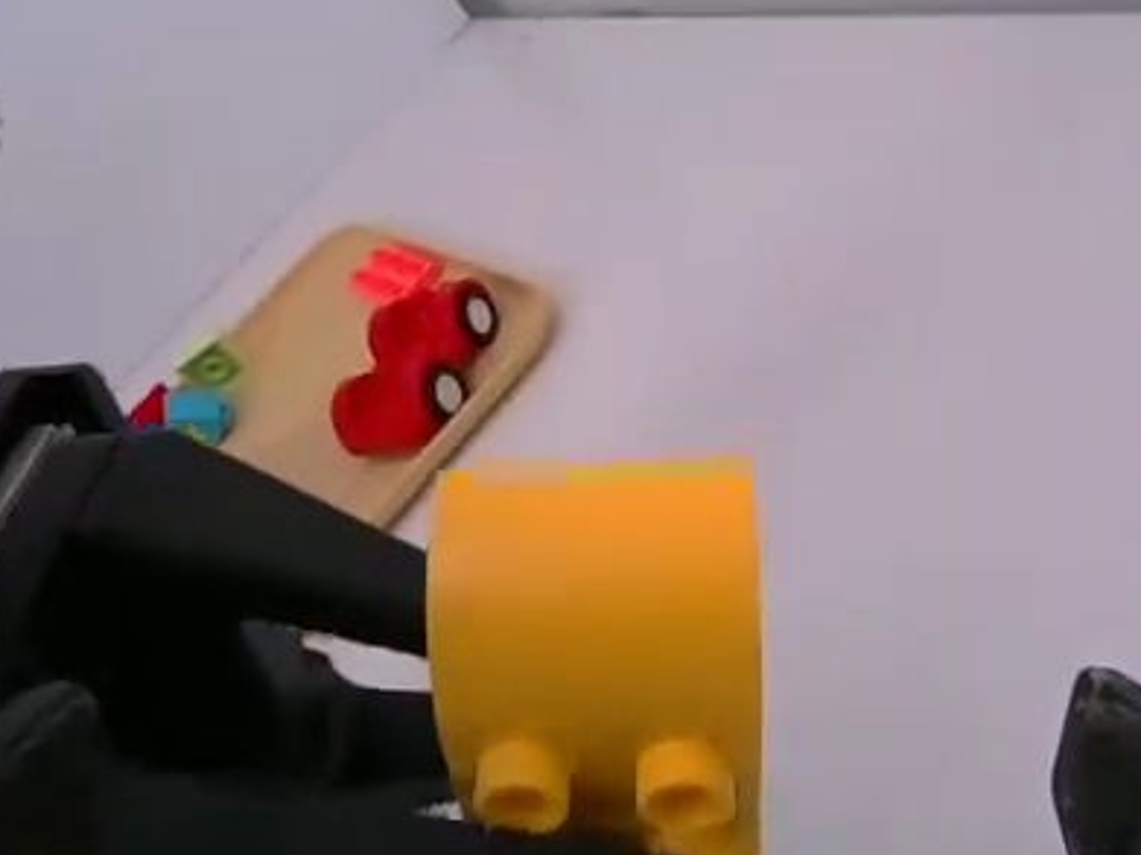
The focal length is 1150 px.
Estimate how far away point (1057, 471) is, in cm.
32.4
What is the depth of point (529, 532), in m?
0.113
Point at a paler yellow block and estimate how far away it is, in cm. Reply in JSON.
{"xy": [596, 590], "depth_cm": 10.9}
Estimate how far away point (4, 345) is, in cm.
73.5
